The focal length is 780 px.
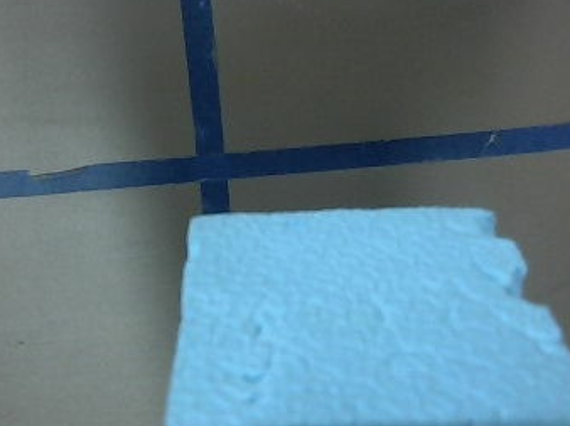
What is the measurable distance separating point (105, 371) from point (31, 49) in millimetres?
126

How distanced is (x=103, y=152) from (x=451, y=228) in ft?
0.529

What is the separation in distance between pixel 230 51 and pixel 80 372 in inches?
5.46

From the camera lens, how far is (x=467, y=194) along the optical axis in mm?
287

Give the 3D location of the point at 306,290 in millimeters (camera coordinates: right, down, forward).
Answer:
(3, 12, 125)

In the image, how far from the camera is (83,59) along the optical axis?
0.259 meters

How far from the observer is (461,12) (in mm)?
261

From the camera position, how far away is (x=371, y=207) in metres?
0.286

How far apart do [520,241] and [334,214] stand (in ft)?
0.553

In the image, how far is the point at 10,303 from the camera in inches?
11.51

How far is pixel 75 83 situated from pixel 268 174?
7.3 centimetres

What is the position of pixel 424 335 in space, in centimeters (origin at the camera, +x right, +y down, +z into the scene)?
(2.0, 1.8, 11.5)

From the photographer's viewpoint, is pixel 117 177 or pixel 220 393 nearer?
pixel 220 393

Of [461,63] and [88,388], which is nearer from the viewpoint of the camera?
[461,63]

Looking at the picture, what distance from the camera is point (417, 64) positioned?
0.267m

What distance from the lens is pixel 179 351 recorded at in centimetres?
11.3

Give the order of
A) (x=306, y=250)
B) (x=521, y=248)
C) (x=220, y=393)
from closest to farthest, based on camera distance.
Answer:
1. (x=220, y=393)
2. (x=306, y=250)
3. (x=521, y=248)

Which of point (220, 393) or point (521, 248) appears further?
point (521, 248)

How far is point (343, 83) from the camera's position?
26.7 centimetres

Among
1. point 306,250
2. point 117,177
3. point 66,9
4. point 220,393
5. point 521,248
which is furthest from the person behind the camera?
point 521,248

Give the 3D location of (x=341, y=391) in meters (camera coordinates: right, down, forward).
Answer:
(0.008, 0.024, 0.106)

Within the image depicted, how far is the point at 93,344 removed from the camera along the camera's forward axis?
301 mm

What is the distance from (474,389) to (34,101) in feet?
0.662
